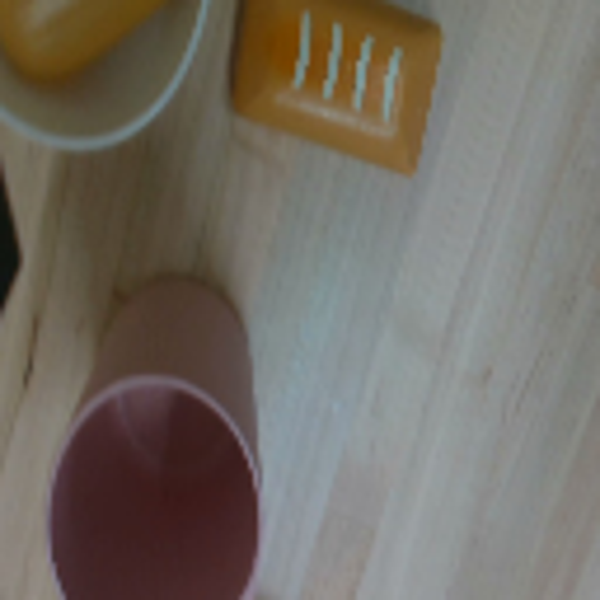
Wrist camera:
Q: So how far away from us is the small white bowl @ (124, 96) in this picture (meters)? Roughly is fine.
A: roughly 0.24 meters
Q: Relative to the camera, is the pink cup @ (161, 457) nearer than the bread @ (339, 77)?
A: nope
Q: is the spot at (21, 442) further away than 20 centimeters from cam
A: yep
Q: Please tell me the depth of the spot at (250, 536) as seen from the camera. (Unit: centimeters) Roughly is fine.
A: roughly 24 centimeters
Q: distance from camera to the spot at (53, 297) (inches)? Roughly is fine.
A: roughly 12 inches
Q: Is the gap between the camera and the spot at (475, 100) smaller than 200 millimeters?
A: nope
